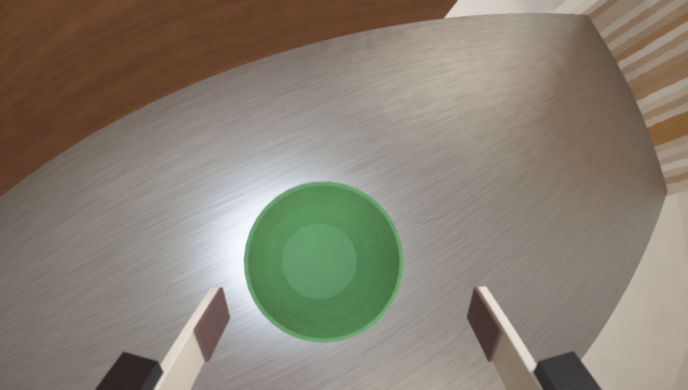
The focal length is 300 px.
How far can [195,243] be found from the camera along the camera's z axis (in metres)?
0.213

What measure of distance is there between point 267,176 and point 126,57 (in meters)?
0.530

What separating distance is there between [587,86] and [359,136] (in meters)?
0.468

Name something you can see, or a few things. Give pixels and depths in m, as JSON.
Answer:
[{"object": "bowl", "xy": [323, 262], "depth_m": 0.230}]

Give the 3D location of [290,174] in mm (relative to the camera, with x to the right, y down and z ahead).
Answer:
(-43, -17, 241)

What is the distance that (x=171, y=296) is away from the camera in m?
0.200

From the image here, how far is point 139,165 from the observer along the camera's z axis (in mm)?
211

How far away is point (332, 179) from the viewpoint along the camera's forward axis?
24.9 cm

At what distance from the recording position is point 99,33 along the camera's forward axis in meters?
0.369

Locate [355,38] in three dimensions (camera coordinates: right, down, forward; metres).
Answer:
(0.012, -0.161, 0.283)

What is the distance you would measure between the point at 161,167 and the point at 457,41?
1.141 feet

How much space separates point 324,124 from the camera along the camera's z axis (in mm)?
256

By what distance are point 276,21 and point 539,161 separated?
63.8 centimetres

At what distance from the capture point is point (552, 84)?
35.9 cm

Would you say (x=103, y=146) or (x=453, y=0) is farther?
(x=453, y=0)

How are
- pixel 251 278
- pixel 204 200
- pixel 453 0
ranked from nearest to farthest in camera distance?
pixel 251 278 < pixel 204 200 < pixel 453 0

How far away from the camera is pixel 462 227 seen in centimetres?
27.0

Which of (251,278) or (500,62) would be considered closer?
(251,278)
